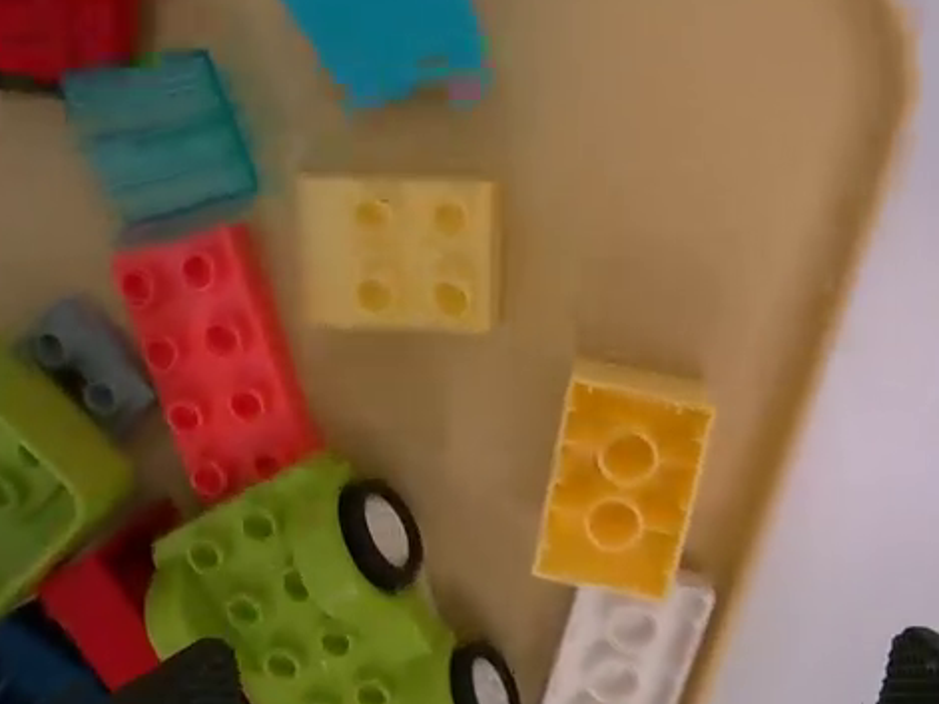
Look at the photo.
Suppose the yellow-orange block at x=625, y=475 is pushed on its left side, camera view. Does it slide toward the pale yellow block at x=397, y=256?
No.
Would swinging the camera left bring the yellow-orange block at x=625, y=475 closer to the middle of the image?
No.
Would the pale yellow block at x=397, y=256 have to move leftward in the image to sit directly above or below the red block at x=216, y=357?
Yes.
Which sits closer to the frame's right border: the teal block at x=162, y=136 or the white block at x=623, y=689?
The white block.
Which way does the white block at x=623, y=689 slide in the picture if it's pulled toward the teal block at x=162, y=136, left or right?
Left.
